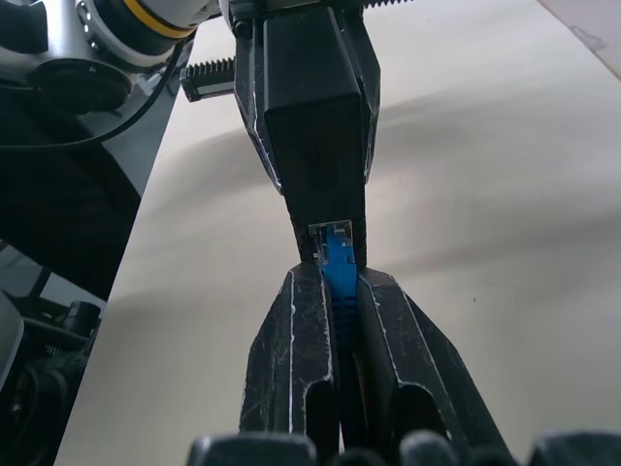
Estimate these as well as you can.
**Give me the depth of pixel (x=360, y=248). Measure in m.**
Looks like 0.109 meters.

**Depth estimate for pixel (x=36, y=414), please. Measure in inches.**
Estimated at 12.2 inches.

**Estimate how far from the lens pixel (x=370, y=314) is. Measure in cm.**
Somewhere near 7.3 centimeters.

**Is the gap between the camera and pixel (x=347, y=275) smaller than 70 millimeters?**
no

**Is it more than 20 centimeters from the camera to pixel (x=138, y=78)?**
yes

